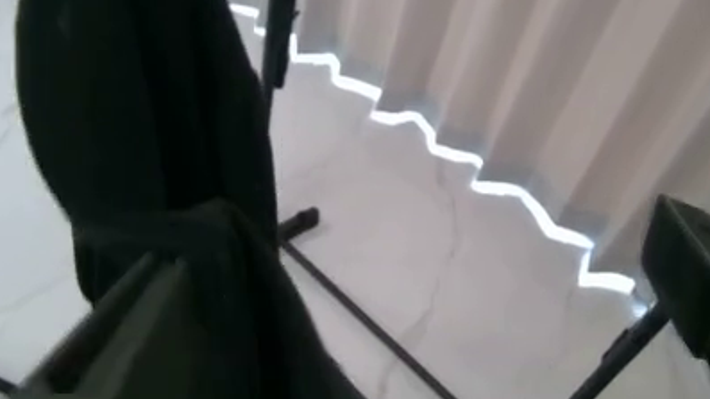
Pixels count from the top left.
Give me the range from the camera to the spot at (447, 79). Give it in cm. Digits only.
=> 164.8
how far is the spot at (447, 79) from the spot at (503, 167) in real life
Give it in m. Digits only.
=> 0.295
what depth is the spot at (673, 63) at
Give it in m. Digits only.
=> 1.175
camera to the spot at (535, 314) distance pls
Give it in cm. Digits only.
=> 135.6
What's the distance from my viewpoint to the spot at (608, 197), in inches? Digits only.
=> 56.5
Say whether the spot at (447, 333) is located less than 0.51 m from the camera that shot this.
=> Nope
